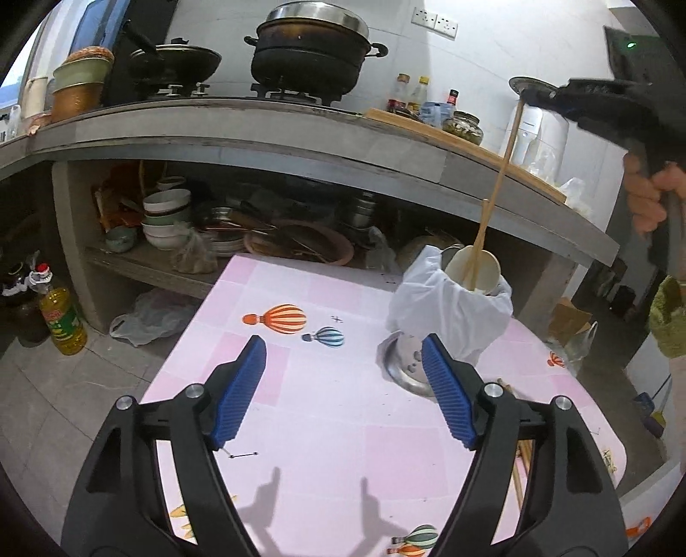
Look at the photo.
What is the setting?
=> A home kitchen
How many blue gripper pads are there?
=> There are two blue gripper pads.
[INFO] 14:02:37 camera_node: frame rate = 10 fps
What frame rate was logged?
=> The logged frame rate was 10 fps.
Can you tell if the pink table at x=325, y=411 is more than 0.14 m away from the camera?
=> yes
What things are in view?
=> In view are a large pot, a wok, stacked bowls, bottles, a bottle of yellow oil, plastic bags, a pink table and a gripper.
